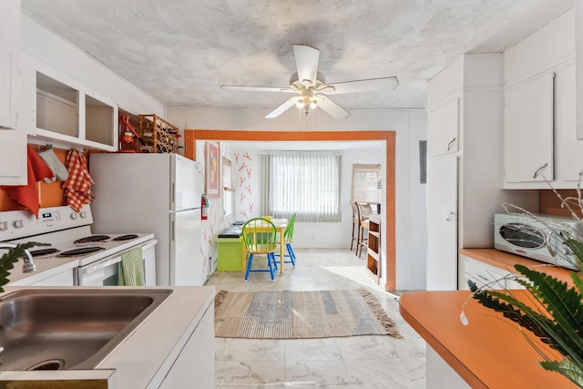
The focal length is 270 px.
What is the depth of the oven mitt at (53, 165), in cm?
193.7
